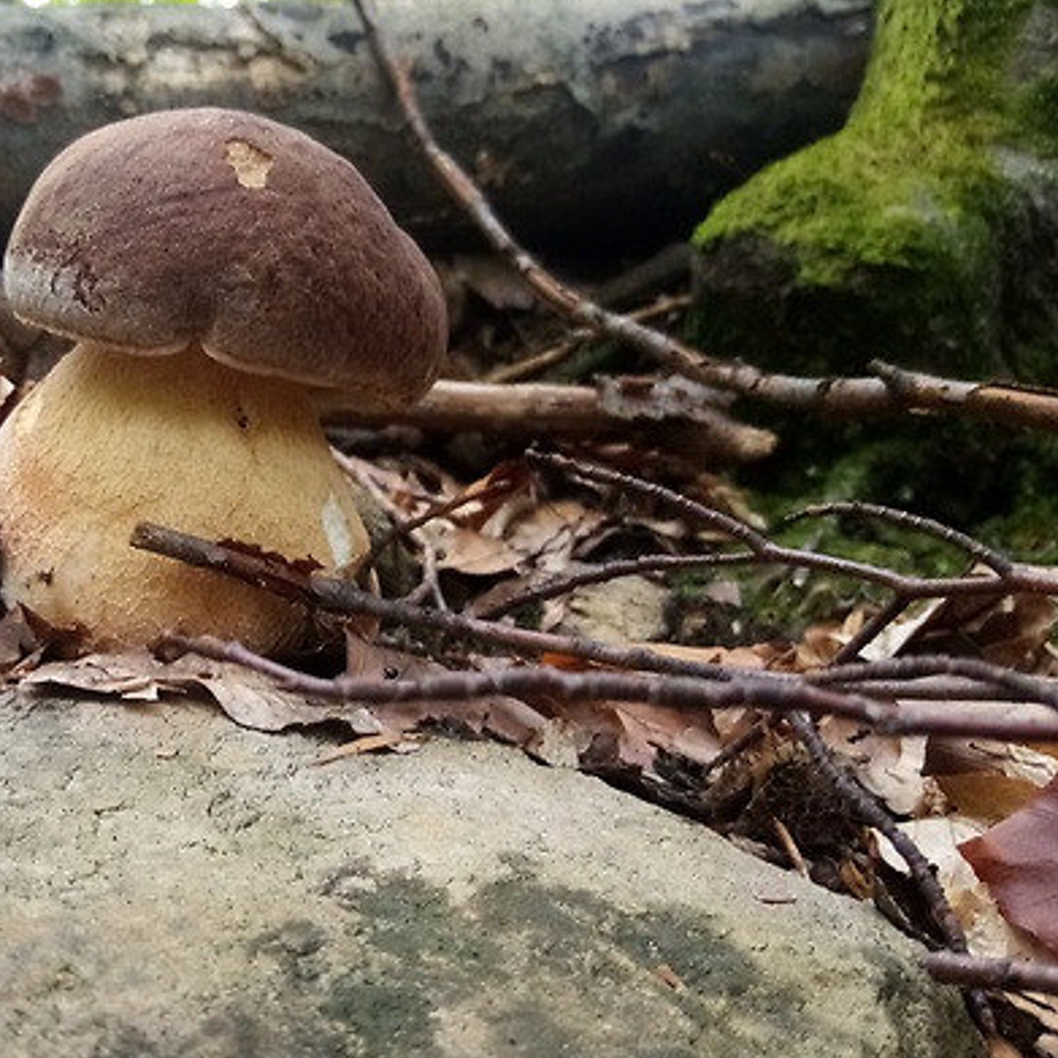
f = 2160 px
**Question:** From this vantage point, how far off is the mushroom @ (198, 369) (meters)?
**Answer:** 0.468

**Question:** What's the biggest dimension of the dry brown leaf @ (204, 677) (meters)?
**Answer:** 0.068

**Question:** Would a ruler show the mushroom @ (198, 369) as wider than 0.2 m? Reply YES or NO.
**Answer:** NO

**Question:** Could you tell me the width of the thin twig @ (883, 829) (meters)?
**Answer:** 0.004

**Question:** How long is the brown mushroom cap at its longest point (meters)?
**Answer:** 0.088

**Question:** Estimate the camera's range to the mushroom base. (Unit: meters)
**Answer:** 0.460

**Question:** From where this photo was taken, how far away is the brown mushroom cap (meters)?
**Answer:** 0.431

